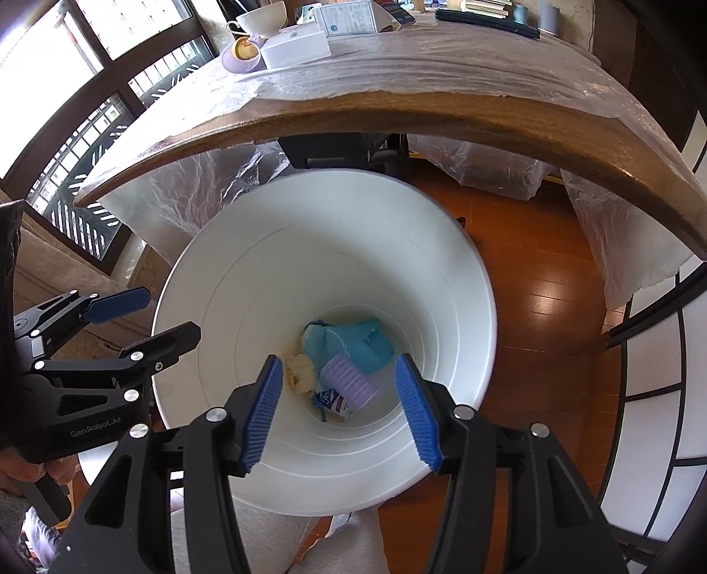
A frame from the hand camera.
Query: What distance separates the point at (x=318, y=329) from the camera?
Result: Approximately 0.391 m
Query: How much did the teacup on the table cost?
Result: I can't tell what the teacup cost from a photo.
Query: The lilac hair roller at pixel (x=348, y=384) is it farther from camera than the point at (x=196, y=119)? Answer yes or no.
Result: Yes
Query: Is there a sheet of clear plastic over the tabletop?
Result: Yes, there is.
Query: What depth would a depth sensor at the camera report for the blue cloth at pixel (x=358, y=345)?
Result: Approximately 0.372 m
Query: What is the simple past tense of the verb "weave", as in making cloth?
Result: The simple past tense of "weave" is "wove".
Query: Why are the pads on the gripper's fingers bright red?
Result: They're blue, not red.
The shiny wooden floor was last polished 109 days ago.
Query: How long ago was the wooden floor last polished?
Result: The floor was last polished 109 days ago.
Query: Taking depth into account, what's the distance between the lilac hair roller at pixel (x=348, y=384) and the blue cloth at pixel (x=358, y=345)?
Result: Approximately 0.057 m
